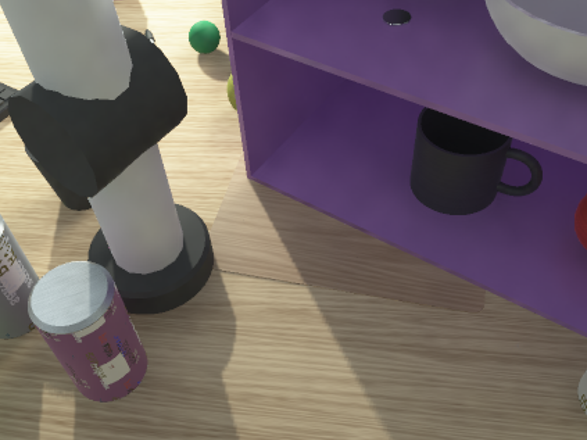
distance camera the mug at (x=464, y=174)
Around 61.0 cm.

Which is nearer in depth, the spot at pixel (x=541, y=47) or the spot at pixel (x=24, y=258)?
The spot at pixel (x=541, y=47) is closer to the camera.

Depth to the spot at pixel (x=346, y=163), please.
71.0 cm.

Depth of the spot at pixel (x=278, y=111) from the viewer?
About 69.7 cm.

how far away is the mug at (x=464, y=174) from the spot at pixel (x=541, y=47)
Around 18.1 cm.

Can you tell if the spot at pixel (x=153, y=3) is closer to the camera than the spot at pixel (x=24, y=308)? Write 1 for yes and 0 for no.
0

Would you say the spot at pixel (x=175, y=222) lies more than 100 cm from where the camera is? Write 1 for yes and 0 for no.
0

